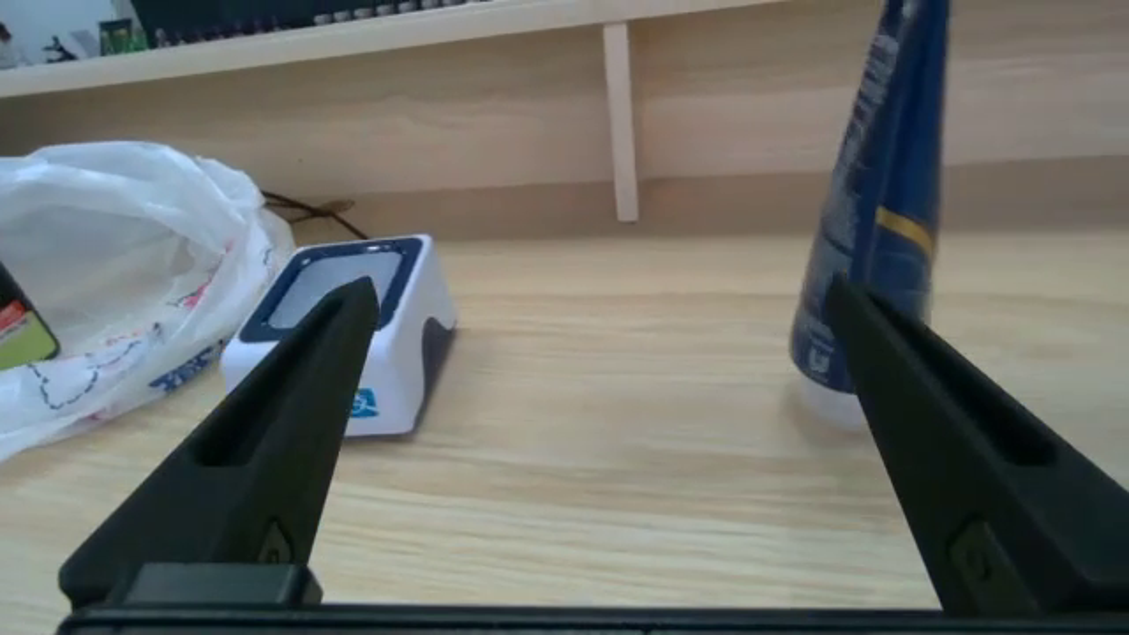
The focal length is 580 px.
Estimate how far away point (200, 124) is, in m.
0.69
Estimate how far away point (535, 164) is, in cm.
62.0
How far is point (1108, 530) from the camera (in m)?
0.07
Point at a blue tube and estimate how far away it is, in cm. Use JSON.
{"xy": [875, 210], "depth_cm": 20.0}
